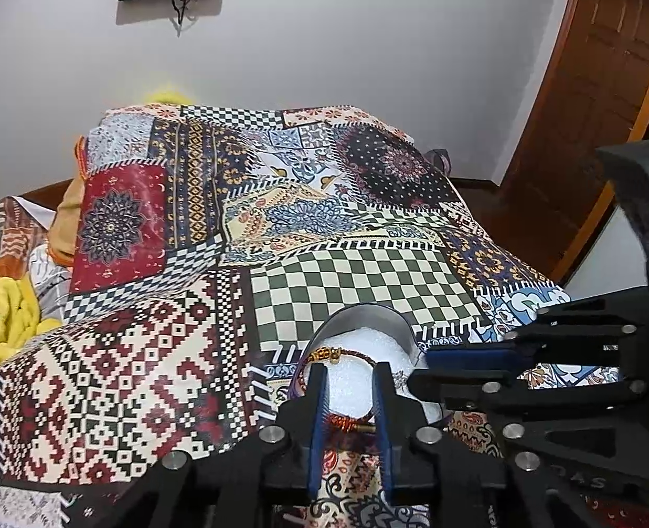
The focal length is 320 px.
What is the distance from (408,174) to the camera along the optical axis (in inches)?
25.52

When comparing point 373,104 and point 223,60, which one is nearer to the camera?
point 223,60

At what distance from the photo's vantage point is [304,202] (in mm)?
455

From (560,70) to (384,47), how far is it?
3.770 feet

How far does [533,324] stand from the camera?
136 millimetres

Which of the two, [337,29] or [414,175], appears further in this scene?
[337,29]

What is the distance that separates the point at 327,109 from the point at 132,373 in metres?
0.731

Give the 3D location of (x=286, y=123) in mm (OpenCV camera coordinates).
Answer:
(-91, -325, 692)

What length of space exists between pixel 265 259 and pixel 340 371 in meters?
0.149

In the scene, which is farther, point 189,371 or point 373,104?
point 373,104

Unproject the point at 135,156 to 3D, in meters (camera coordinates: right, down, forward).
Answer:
(-0.308, -0.179, 0.438)

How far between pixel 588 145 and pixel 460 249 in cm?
165.7

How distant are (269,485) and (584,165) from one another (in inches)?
76.76

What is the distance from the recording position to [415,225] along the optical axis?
0.382 meters

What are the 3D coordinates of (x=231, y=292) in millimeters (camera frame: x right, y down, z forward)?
(-72, 21, 243)

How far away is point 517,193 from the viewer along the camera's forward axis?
5.901 feet

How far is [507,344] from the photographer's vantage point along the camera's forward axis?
132 millimetres

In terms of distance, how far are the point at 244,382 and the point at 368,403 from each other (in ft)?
0.268

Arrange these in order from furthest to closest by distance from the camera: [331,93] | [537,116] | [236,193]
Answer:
[537,116] > [331,93] > [236,193]

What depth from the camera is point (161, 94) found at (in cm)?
103.7

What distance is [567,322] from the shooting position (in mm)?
128

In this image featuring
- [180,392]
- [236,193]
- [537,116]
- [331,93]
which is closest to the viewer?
[180,392]

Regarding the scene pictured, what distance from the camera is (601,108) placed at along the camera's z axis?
1088 millimetres
